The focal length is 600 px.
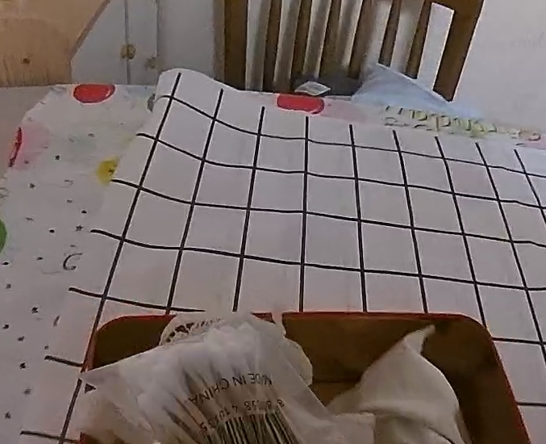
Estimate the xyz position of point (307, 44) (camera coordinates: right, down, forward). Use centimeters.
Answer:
(6.5, -33.9, 111.8)

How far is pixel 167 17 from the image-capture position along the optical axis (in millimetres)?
1134

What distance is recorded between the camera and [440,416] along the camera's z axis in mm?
231

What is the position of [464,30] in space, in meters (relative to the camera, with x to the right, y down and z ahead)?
(0.322, -0.336, 0.967)

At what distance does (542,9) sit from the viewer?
1106 mm

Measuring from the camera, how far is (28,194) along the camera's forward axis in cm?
41.4

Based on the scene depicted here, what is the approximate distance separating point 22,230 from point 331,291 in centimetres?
20.9

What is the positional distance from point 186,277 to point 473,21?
806mm

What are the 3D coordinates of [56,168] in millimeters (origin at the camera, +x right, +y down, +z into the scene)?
(-160, -43, 430)

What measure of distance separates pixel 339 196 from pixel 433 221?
0.231 feet

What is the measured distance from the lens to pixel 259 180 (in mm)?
440

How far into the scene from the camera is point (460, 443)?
22.6cm

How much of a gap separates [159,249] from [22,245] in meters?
0.09

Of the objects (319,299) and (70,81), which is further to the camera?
(70,81)

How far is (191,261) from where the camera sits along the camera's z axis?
37.1 cm

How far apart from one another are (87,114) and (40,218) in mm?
138

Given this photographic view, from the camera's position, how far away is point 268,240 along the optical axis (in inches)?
15.48

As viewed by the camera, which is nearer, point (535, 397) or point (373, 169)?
point (535, 397)

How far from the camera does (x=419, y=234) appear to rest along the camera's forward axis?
412 millimetres

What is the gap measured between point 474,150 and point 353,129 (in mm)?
108

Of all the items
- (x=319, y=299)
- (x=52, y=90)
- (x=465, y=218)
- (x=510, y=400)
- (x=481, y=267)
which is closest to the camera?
(x=510, y=400)

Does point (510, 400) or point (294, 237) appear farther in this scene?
point (294, 237)

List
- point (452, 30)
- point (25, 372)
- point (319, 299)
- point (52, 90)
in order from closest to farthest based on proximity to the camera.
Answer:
1. point (25, 372)
2. point (319, 299)
3. point (52, 90)
4. point (452, 30)
